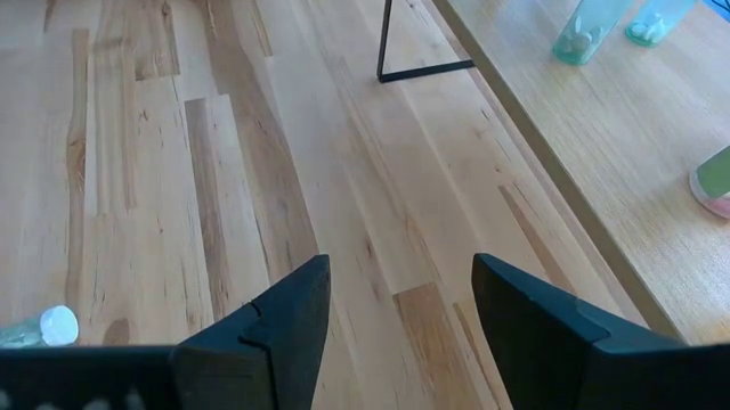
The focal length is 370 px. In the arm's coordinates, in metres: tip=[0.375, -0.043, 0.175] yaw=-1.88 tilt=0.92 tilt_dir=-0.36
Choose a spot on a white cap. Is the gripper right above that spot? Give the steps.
White cap: at (59, 324)
Spot straight below the gripper: (369, 367)
Gap right in the image ≈ -0.207 m
Gap up in the image ≈ 0.018 m
Image right, in the arm's axes = (cos(yaw), sin(yaw)) = (cos(-1.88), sin(-1.88)) = (-0.304, -0.953)
Image up, in the arm's axes = (-sin(yaw), cos(yaw)) = (0.953, -0.304)
Move = gap right * image right + gap up * image up = -0.207 * (-0.304, -0.953) + 0.018 * (0.953, -0.304) = (0.080, 0.192) m
New position = tip + move = (0.375, -0.043) + (0.080, 0.192) = (0.455, 0.149) m
Distance to move = sqrt(0.080^2 + 0.192^2) = 0.208 m
Lined up (within 0.02 m)? 0.208 >= 0.02, so no
